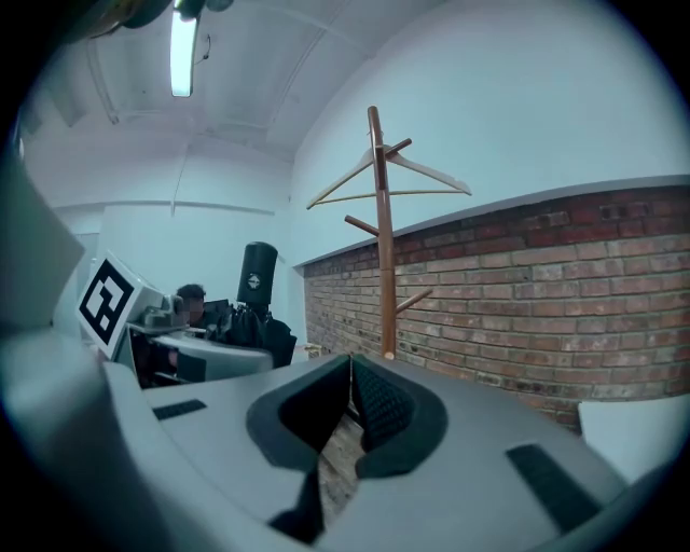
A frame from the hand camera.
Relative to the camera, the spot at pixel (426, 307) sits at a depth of 28.0 in.
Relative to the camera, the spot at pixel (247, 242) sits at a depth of 68.8 in.
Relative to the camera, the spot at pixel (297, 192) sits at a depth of 73.1 in.
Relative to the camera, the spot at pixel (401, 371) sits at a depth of 3.0 in.
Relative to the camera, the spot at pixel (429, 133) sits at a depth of 20.6 in.
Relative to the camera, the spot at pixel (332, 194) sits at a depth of 45.6 in.
